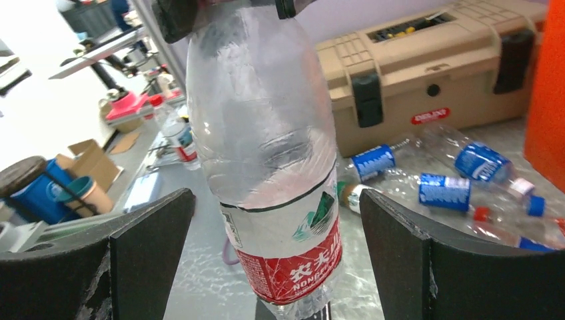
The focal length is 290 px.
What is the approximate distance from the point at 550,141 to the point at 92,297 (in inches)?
24.20

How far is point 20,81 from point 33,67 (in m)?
0.22

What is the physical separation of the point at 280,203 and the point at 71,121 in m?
3.56

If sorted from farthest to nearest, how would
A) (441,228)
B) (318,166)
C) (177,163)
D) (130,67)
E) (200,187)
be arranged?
(130,67) > (177,163) > (200,187) > (318,166) > (441,228)

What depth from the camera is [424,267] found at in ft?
0.26

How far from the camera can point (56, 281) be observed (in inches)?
2.44

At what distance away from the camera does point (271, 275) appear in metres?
0.15

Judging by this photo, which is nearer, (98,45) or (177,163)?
(177,163)

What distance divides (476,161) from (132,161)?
3.00 metres

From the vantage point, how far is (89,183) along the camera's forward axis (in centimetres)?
224.8

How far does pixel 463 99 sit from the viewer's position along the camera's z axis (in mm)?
569

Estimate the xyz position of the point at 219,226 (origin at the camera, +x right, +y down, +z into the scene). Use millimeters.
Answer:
(-150, 148, 633)

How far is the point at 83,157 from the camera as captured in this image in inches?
96.43

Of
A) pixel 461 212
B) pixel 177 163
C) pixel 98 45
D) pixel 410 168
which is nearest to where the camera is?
pixel 461 212

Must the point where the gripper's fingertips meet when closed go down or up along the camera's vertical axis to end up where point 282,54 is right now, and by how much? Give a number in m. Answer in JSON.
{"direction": "up", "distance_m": 0.055}

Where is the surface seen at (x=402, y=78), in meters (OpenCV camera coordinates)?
(0.209, -0.147, 0.527)

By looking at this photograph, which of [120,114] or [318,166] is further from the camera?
[120,114]

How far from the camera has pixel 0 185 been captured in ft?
5.17

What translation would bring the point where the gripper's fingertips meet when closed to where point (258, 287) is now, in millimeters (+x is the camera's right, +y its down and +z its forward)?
(-11, 57, 20)

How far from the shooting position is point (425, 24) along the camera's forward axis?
0.60 m

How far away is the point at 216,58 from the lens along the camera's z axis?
0.10 m

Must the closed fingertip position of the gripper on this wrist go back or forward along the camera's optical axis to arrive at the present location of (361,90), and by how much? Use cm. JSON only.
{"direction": "forward", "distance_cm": 38.5}

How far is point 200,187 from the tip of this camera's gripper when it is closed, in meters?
0.66

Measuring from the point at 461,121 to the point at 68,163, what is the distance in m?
2.90

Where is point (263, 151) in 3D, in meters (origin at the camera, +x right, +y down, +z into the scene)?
(-0.009, -0.003, 0.113)

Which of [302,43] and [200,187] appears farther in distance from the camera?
[200,187]

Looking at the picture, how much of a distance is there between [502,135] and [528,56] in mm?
164
